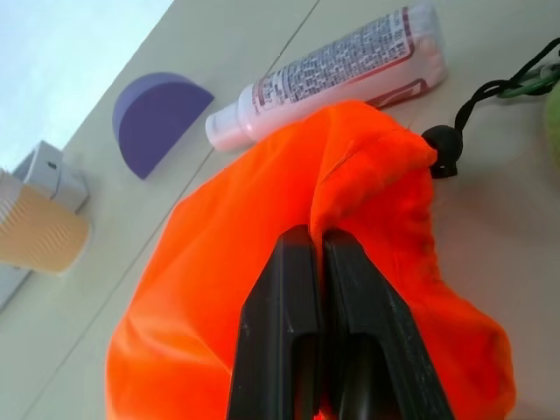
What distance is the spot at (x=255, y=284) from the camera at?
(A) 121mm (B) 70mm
B
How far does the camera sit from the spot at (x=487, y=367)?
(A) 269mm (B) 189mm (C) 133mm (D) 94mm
D
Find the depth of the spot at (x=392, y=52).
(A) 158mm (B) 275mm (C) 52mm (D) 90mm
A
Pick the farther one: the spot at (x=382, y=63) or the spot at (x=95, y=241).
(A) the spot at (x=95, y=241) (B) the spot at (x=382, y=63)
A
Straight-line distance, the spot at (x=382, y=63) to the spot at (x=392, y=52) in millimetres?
6mm
